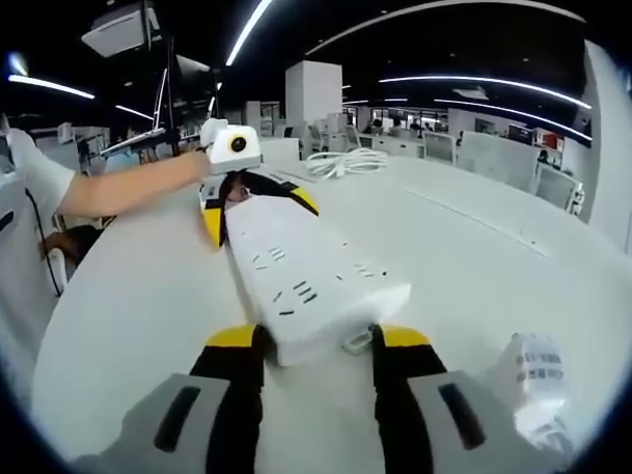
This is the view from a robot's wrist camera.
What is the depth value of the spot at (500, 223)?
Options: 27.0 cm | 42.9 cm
27.0 cm
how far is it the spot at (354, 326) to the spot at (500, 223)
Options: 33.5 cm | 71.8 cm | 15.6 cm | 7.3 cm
33.5 cm
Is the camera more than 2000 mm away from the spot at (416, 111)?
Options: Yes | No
Yes
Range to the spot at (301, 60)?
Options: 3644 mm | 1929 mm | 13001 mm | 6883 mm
3644 mm
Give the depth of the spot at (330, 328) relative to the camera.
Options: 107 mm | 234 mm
107 mm
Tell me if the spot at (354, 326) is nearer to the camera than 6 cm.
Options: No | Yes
No
